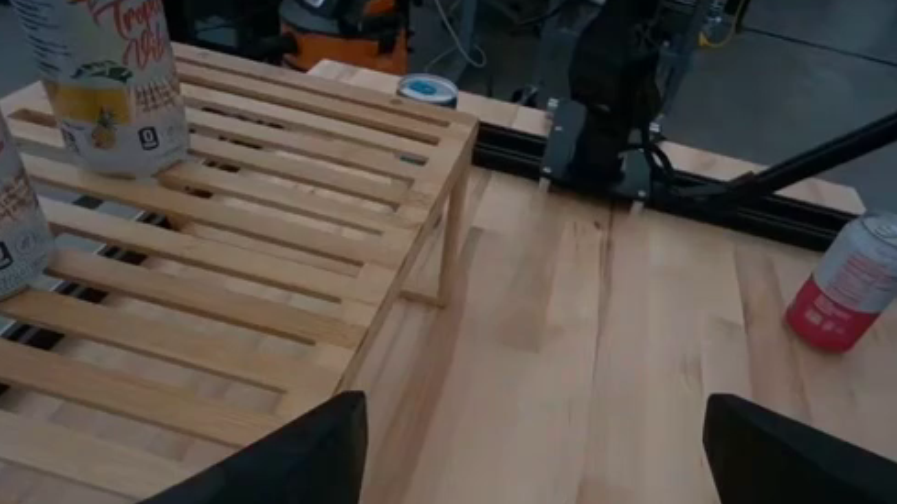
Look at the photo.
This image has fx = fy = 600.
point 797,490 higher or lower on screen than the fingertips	Lower.
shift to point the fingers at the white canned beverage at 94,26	17 centimeters left; 9 centimeters up.
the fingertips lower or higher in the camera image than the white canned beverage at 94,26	Lower.
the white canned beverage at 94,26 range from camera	24 centimeters.
